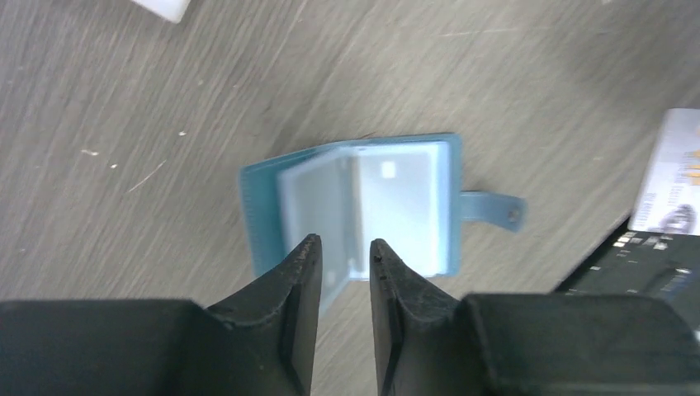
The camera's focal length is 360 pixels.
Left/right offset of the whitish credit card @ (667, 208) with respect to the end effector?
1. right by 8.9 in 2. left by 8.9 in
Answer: 1
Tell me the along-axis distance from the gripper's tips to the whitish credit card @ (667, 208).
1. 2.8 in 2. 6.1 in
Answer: 1
